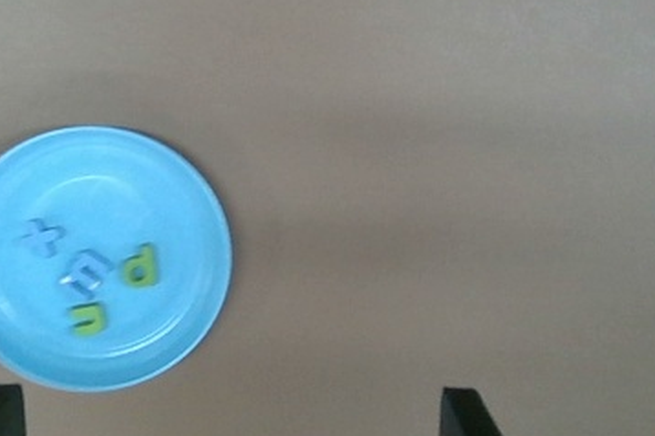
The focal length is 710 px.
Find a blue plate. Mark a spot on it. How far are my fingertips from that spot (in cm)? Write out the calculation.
Where the fingertips would meet: at (232, 428), depth ≈ 16.4 cm
Blue plate: at (90, 239), depth ≈ 53.6 cm
Forward = object depth − fingertip depth = 53.6 − 16.4 = 37.2 cm
Right of the fingertips ≈ -13.0 cm
Down from the fingertips ≈ -0.3 cm
Total distance = √(forward² + right² + down²) = √(37.2² + (-13.0)² + (-0.3)²) = 39.4 cm
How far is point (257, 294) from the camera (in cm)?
56.6
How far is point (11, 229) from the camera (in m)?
0.525
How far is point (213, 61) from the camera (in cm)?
53.4
